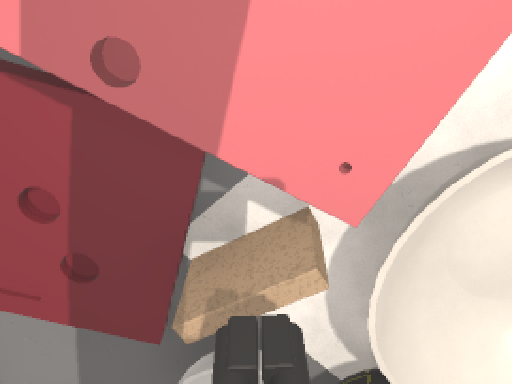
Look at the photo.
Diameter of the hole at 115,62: 0.014 meters
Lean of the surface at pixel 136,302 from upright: 90 deg
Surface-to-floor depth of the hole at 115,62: 0.009 meters
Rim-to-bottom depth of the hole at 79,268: 0.007 meters
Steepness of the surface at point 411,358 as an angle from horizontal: 57 deg
